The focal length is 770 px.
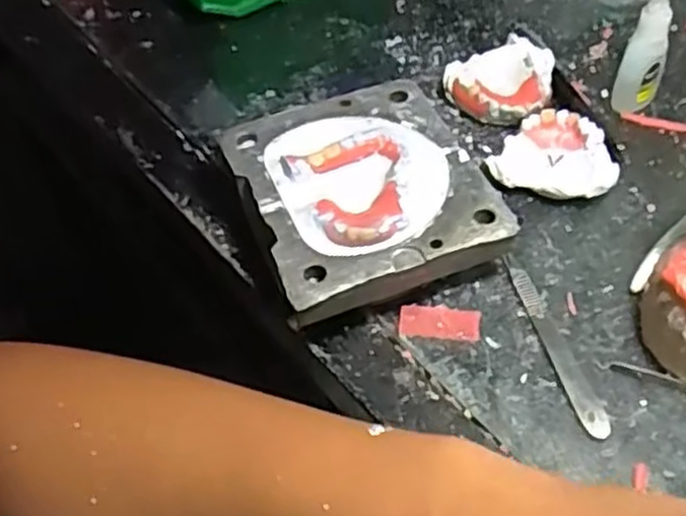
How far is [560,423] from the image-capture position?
1.125ft

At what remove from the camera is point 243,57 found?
0.53 metres

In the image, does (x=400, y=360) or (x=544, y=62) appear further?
(x=544, y=62)

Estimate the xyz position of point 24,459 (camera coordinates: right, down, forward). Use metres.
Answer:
(-0.124, 0.079, 0.305)

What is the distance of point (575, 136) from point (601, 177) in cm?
3.6

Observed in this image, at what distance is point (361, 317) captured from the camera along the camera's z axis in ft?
1.26

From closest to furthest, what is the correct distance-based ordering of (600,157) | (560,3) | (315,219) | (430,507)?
(430,507), (315,219), (600,157), (560,3)

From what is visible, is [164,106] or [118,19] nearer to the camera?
[164,106]

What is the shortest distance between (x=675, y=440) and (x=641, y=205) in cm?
14.6

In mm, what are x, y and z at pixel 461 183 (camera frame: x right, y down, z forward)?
(59, -37, 387)

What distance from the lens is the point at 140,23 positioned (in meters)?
0.56

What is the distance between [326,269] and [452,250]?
0.197 feet

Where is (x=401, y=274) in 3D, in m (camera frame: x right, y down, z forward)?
(0.027, 0.008, 0.358)

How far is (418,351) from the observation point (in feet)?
1.22

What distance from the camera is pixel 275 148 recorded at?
0.41 meters

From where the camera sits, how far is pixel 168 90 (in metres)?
0.50

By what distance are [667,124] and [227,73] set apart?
0.915 feet

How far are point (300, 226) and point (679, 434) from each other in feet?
0.66

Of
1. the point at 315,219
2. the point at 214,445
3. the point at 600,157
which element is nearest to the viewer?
the point at 214,445

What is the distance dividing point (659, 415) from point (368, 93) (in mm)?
227

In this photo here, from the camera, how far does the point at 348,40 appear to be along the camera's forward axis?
20.97 inches

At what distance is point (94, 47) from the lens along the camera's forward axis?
0.54m
